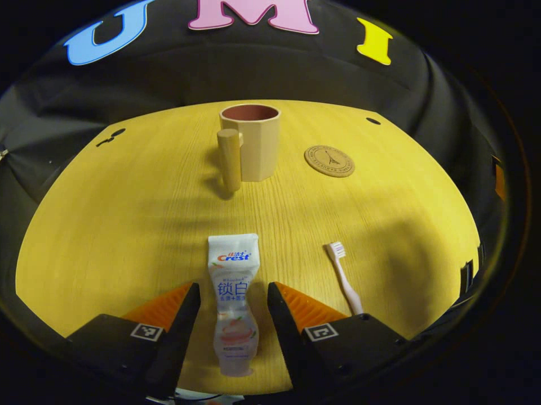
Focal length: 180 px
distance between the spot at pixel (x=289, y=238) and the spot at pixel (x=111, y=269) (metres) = 0.231
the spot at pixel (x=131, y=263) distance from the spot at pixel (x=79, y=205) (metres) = 0.206
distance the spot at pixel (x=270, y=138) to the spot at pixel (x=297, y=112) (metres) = 0.311
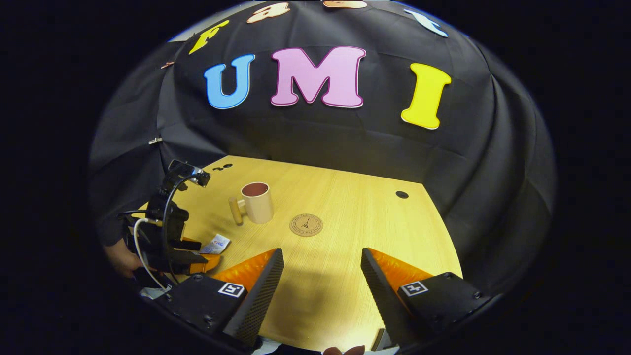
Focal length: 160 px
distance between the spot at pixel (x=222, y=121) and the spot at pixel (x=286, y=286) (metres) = 0.859
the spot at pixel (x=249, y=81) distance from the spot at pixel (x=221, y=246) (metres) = 0.705
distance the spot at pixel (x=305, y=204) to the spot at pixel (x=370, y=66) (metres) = 0.600
